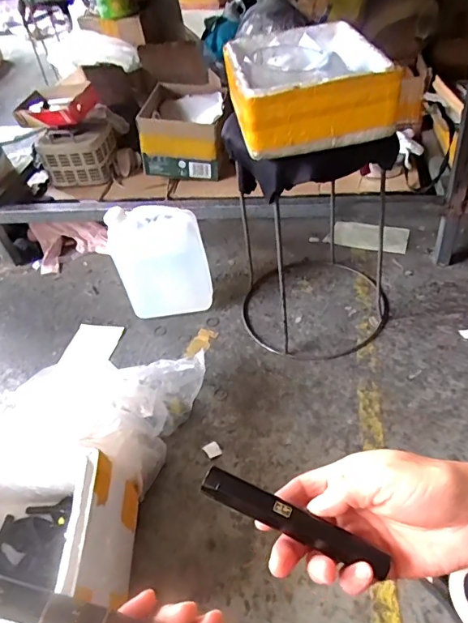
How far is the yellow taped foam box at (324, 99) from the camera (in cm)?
77.2
